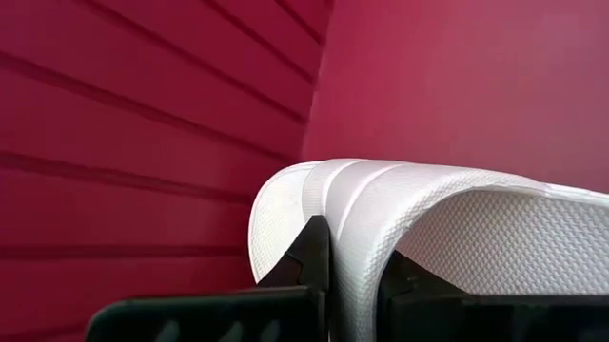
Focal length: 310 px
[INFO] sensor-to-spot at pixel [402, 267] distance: 6.8 centimetres
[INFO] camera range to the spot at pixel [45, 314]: 11.6 centimetres
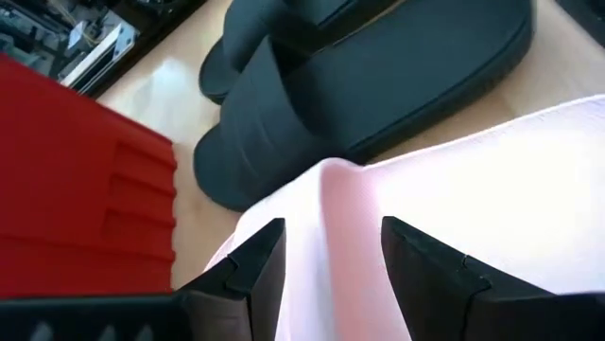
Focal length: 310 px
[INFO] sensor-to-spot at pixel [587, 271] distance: 11.8 centimetres
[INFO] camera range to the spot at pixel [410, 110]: 16.2 centimetres
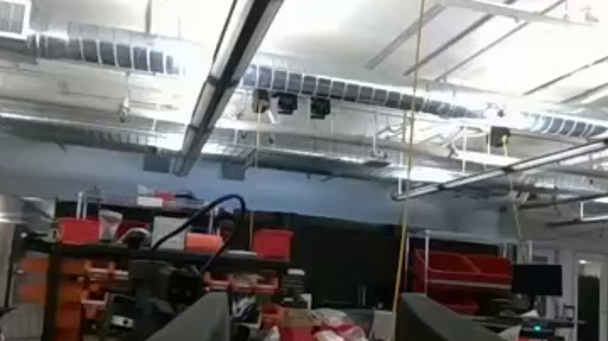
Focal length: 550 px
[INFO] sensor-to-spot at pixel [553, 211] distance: 572.2 centimetres
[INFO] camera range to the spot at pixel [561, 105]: 443.5 centimetres
